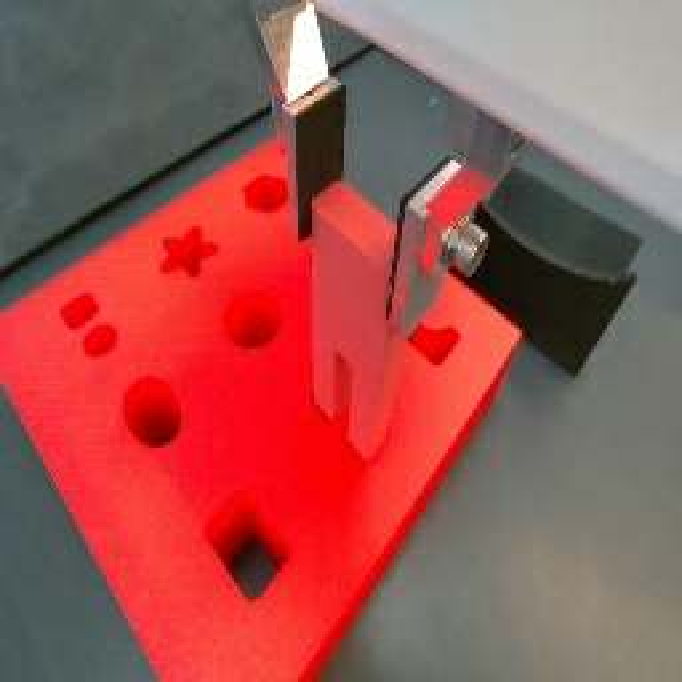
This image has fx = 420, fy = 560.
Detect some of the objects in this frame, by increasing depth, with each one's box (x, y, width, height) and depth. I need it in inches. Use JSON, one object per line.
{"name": "red shape sorting board", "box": [0, 144, 519, 538], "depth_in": 8.8}
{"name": "black curved block", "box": [466, 168, 173, 208], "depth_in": 10.8}

